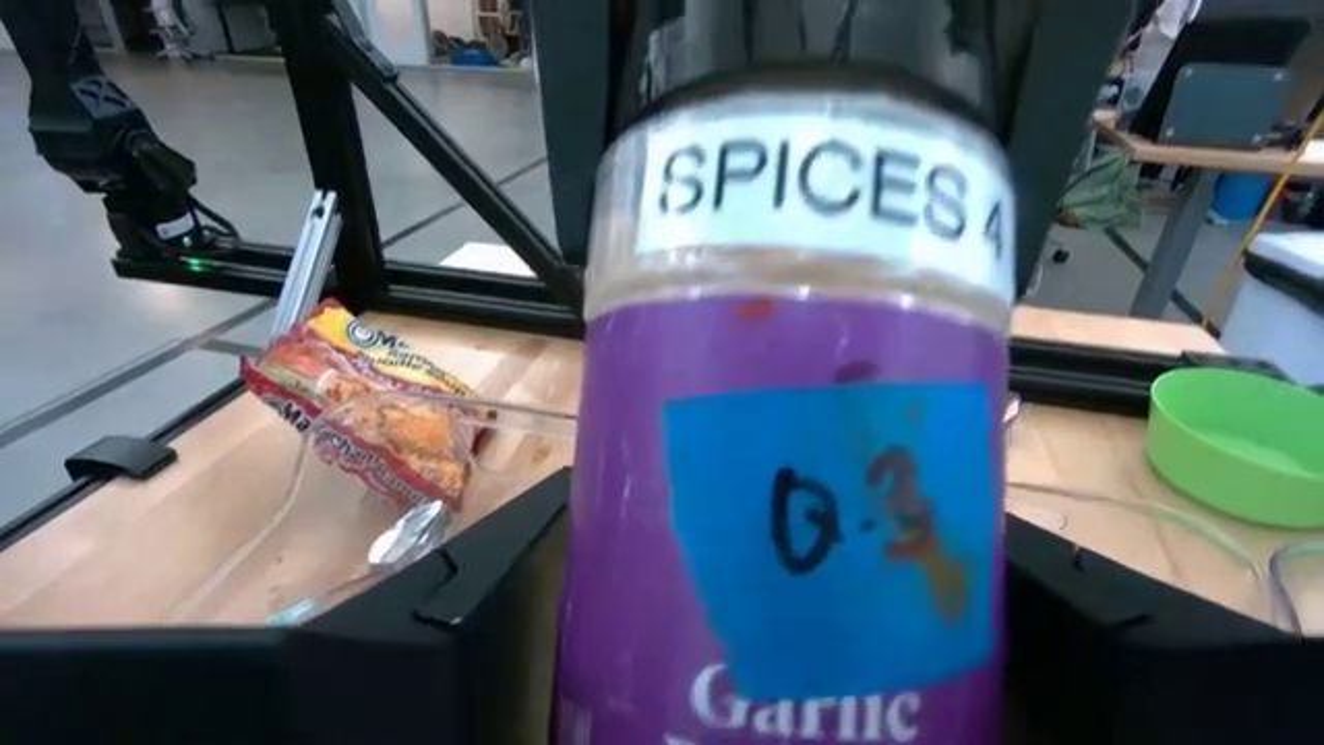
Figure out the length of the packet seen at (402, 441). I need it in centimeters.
That's around 12.3 cm.
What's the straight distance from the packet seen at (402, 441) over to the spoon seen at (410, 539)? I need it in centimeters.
It comes to 5.0 cm.
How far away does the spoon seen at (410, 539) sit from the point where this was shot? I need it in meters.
0.344 m, roughly.
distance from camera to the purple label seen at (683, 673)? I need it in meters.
Somewhere near 0.052 m.
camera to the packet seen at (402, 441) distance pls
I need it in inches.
The camera is 13.8 in from the packet seen at (402, 441).
